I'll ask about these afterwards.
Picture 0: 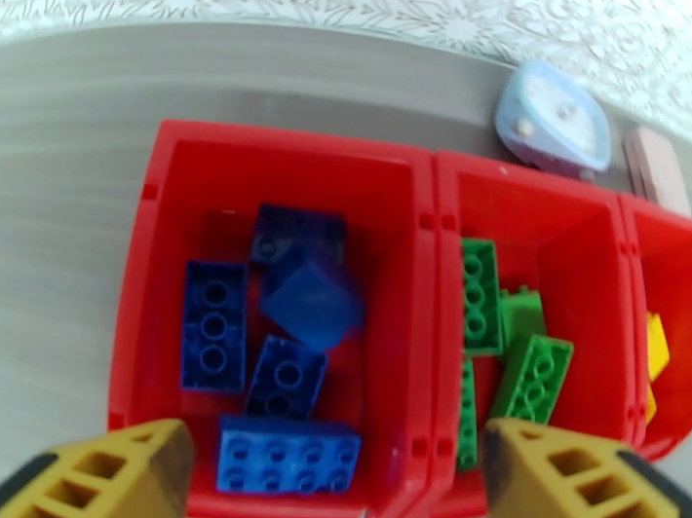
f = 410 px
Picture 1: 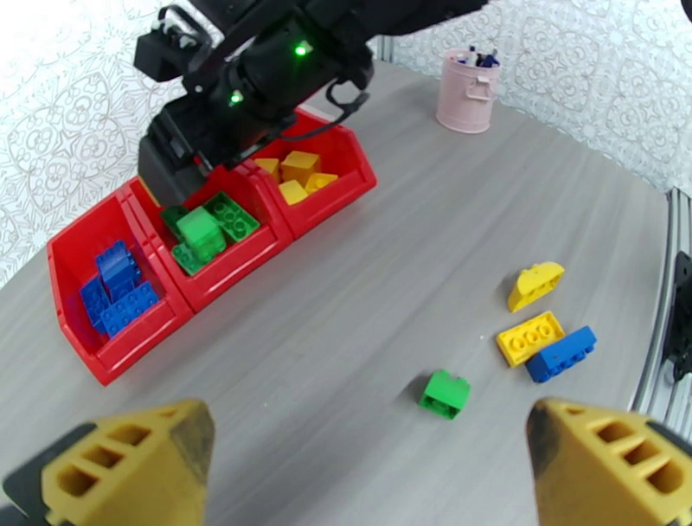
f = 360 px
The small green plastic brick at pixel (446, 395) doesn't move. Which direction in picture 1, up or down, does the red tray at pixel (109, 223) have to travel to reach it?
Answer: down
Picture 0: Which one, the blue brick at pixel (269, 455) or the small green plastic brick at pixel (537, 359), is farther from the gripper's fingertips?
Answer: small green plastic brick
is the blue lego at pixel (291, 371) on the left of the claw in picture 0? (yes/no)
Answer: Yes
